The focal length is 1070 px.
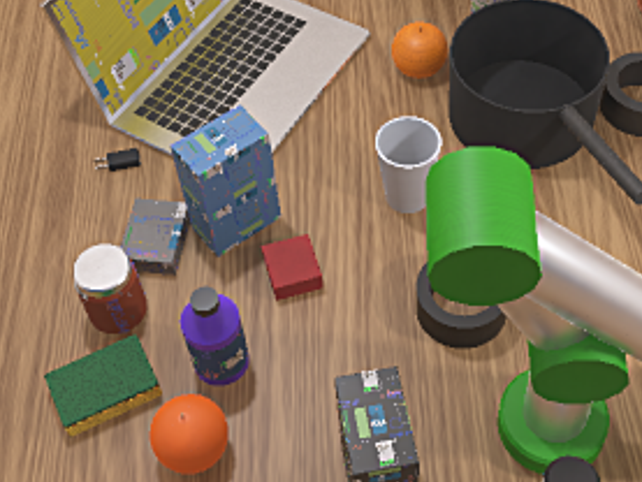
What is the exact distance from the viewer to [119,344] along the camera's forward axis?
1230 mm

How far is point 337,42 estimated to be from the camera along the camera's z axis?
150.8 centimetres

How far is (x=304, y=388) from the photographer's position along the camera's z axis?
1217mm

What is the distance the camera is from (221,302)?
1150mm

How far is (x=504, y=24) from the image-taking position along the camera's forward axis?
4.666 ft

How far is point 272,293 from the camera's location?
1.292 metres
